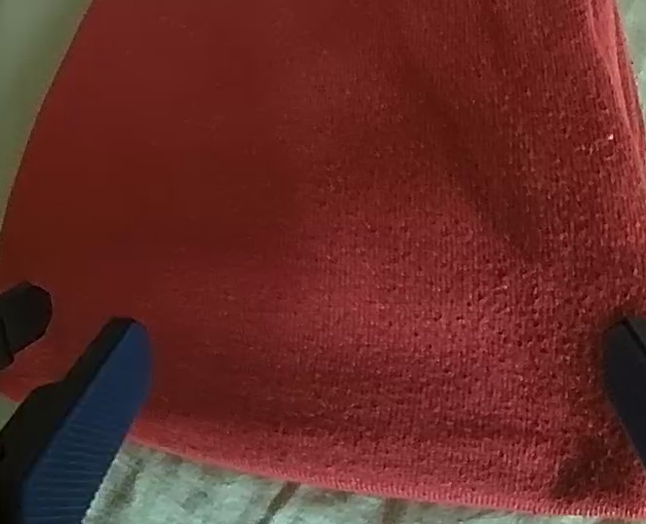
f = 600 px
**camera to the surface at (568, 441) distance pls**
around 14.0cm

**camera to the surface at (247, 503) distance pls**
around 18.6cm

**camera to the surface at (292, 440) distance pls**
around 16.5cm

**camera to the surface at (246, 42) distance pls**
around 21.6cm

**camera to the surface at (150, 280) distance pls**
around 19.5cm

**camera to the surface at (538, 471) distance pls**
around 14.2cm

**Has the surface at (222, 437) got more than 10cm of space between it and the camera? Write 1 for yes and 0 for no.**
1

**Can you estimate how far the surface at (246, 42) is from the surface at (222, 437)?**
around 14.2cm

